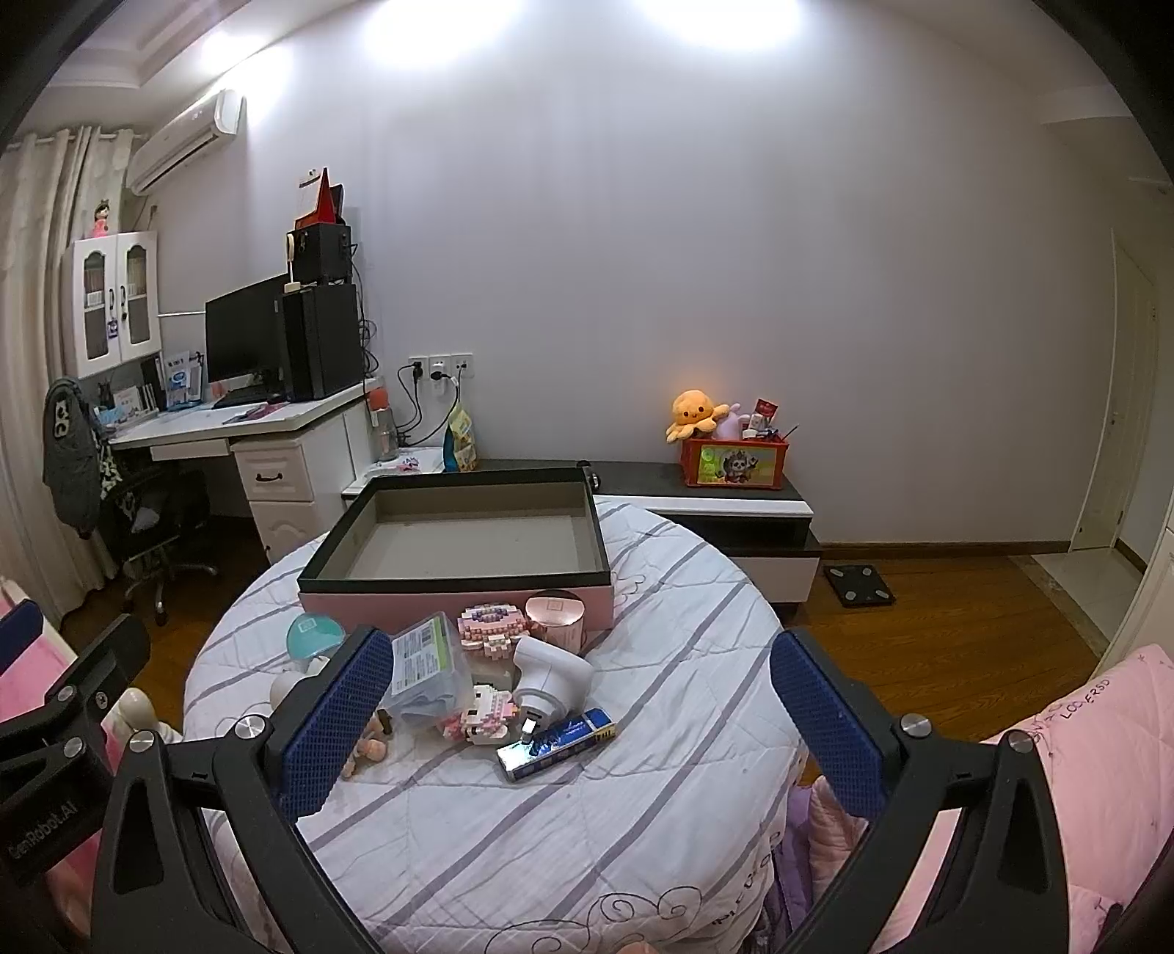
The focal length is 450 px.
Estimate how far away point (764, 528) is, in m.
1.289
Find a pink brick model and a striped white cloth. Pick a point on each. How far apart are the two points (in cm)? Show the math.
Pink brick model: at (491, 627), depth ~ 31.4 cm
Striped white cloth: at (646, 836), depth ~ 20.4 cm
Gap in the image plane ~ 14.2 cm
Depth gap = 31.4 - 20.4 = 11.0 cm
Total distance = sqrt(gap in the image plane**2 + depth gap**2) = sqrt(14.2**2 + 11.0**2) = 18.0 cm
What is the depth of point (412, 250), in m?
1.316
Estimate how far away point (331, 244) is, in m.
1.132
